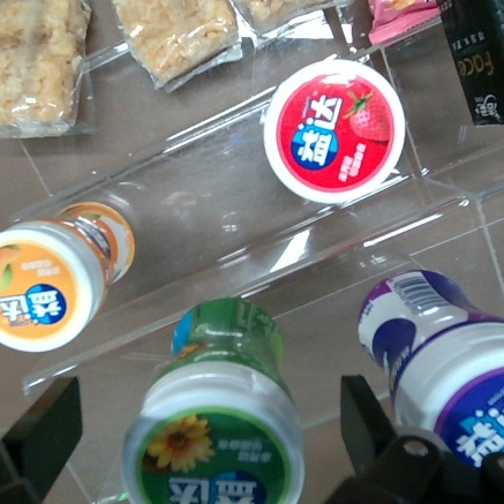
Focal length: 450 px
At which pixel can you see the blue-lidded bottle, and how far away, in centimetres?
484,382, 12 centimetres
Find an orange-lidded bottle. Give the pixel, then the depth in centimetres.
43,280, 18 centimetres
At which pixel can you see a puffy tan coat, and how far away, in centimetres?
I can't see the puffy tan coat here.
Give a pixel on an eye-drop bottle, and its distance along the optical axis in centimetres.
I can't answer that: there isn't an eye-drop bottle in the photo.
